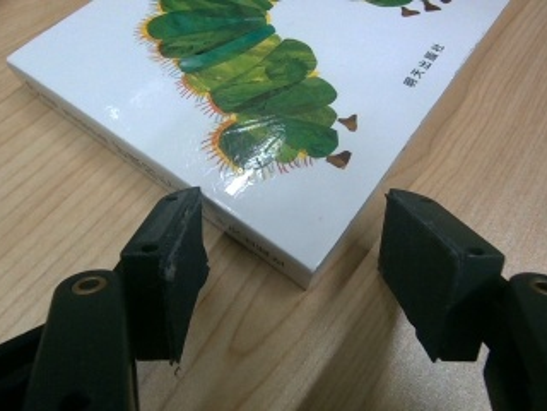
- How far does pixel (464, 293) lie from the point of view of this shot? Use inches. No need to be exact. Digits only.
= 3
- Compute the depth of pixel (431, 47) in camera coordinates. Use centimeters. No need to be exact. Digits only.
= 12
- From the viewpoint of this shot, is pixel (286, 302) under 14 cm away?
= yes
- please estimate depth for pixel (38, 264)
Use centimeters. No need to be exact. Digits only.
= 11
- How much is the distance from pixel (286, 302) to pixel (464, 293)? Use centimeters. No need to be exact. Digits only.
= 5
